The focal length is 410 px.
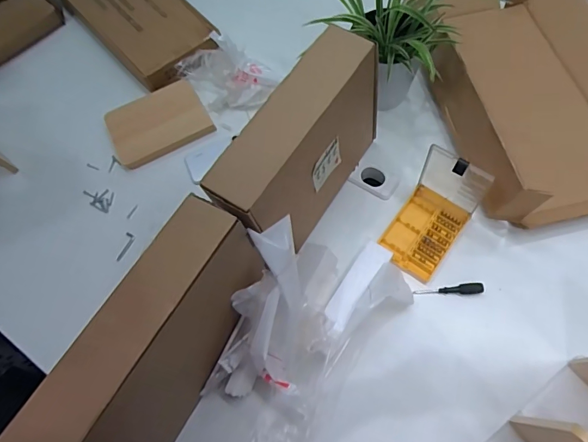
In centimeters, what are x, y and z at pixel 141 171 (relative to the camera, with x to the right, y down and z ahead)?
(-31.0, -10.3, 86.4)

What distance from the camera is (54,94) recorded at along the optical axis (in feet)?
3.237

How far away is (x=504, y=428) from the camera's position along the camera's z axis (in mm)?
619

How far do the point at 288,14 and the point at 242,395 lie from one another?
0.854 metres

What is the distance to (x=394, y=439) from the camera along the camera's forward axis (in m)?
0.656

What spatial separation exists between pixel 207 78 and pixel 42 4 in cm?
42.2

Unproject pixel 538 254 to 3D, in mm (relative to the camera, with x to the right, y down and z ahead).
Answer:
(431, 59, 699)

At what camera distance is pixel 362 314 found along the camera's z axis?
2.168 ft

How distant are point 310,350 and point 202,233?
0.875 feet

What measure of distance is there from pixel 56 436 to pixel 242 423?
0.302 meters

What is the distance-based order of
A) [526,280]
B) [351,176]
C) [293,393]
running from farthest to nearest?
[351,176] > [526,280] > [293,393]

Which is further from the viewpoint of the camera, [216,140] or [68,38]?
[68,38]

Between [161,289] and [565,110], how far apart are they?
0.818 metres

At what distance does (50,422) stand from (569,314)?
2.400 feet

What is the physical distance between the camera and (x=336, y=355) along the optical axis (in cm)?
64.7

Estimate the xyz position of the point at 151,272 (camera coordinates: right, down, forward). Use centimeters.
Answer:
(-16.3, 5.8, 49.3)

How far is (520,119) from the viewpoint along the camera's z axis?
78.7 cm

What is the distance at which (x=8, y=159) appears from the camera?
2.904 feet

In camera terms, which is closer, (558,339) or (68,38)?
(558,339)

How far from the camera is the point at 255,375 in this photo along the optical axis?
0.681m

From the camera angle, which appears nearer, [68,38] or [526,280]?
[526,280]

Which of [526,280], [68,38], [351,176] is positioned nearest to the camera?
[526,280]

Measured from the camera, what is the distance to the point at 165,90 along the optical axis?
90.9cm
